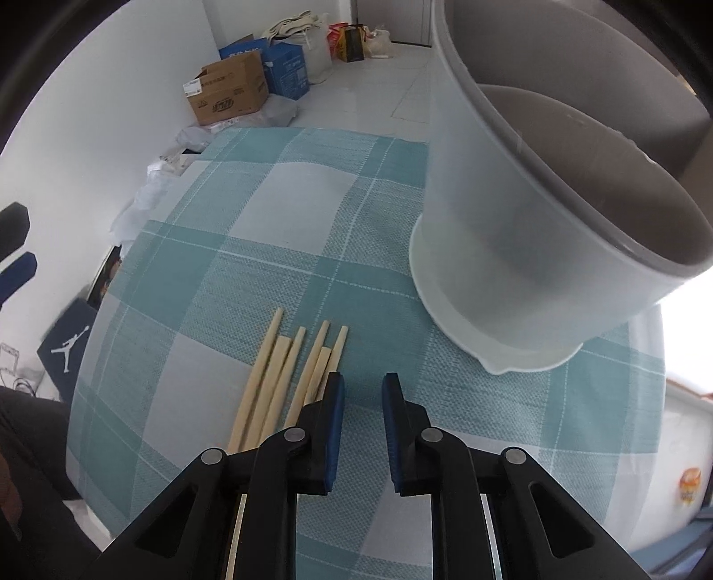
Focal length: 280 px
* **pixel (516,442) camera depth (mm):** 108
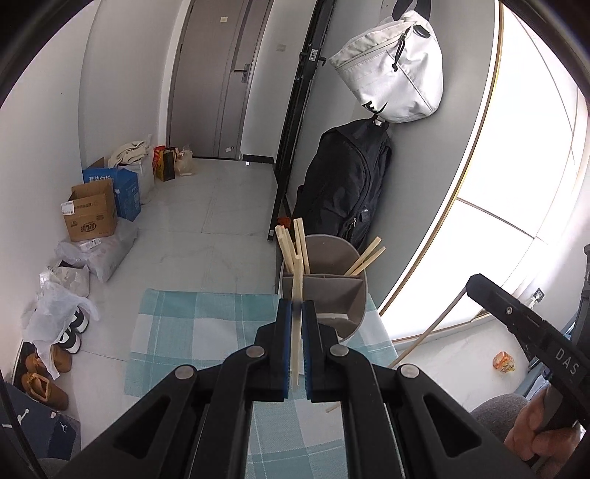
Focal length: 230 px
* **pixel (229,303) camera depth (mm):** 385
